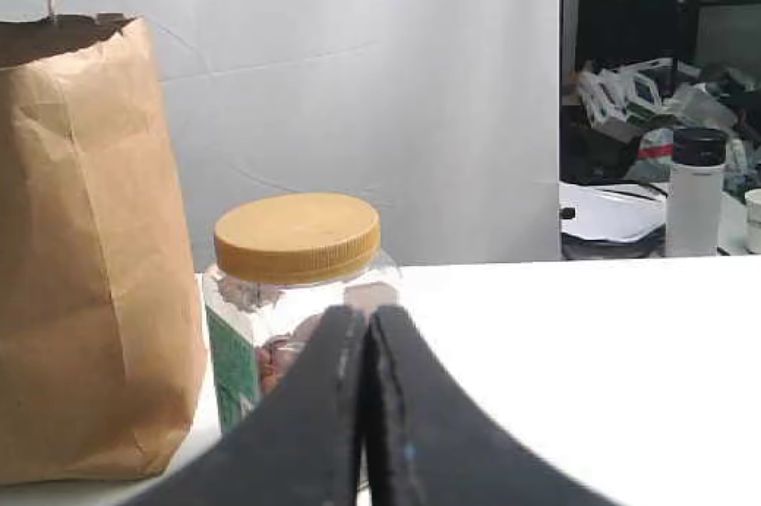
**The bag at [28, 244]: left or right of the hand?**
Left

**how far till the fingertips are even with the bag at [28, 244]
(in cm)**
24.4cm

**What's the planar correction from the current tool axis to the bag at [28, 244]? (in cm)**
Left: 16.8cm and down: 8.4cm

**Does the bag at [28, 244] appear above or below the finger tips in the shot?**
Above

